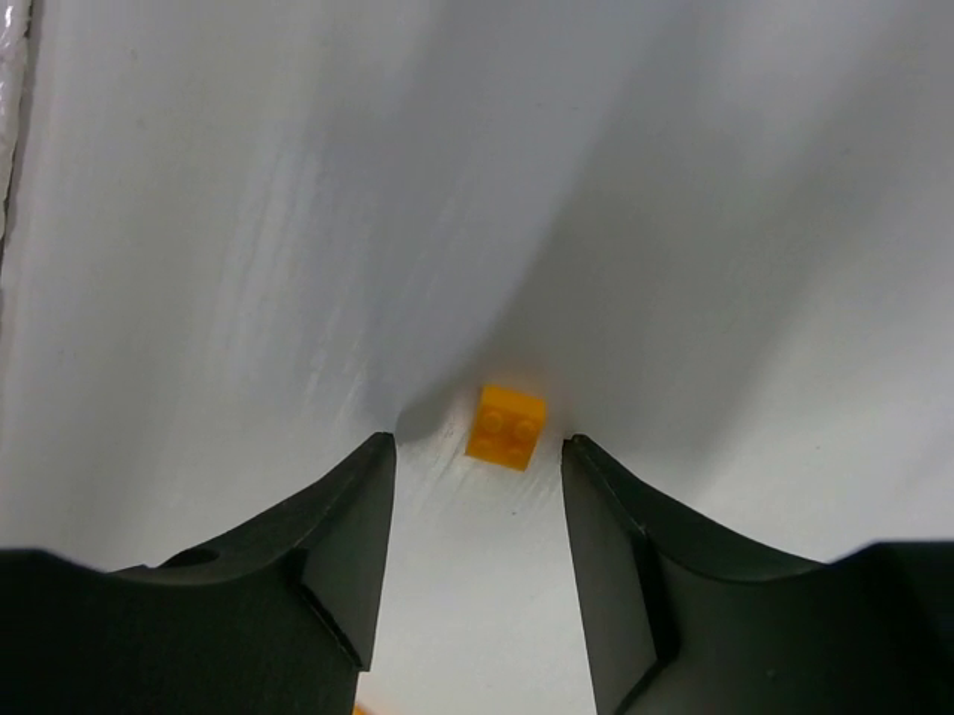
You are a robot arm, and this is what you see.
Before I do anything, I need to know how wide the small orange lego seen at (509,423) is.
0.6 inches.
